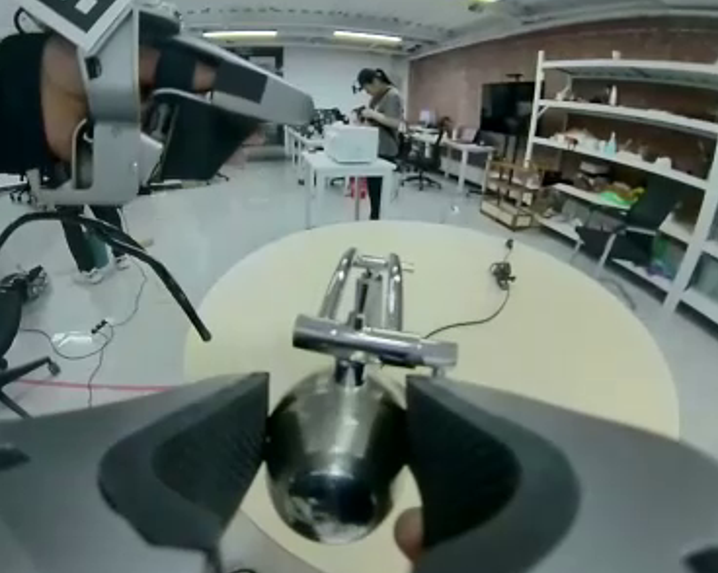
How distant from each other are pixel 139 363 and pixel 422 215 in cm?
294.7

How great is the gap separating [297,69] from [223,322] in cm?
533.0

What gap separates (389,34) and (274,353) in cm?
529.7

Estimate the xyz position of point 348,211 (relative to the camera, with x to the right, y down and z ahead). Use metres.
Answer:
(-0.117, -0.845, 3.235)

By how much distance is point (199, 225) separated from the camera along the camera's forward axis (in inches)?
107.86

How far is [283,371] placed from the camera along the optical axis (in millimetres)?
438

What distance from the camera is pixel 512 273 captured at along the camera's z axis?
0.723 m

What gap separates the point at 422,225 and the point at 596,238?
1.756 m

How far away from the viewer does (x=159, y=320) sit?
1.542 m

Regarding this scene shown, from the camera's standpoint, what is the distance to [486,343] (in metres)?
0.512

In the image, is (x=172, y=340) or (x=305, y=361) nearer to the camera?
(x=305, y=361)

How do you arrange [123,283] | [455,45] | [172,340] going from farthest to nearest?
[455,45], [123,283], [172,340]

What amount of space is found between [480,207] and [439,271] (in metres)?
3.228

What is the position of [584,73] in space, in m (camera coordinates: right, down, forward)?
(2.424, -2.076, 2.141)

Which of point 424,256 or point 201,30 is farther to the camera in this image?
point 201,30

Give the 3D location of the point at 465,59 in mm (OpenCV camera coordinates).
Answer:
(1937, -3824, 3991)

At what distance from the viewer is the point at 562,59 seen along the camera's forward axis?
2496mm

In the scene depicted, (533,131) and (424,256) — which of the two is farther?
(533,131)

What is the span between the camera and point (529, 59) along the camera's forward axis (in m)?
2.914

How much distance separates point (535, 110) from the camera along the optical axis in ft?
8.325

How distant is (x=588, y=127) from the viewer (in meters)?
2.464

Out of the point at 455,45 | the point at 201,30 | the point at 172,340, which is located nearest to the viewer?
the point at 172,340

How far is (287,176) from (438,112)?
3.236 m
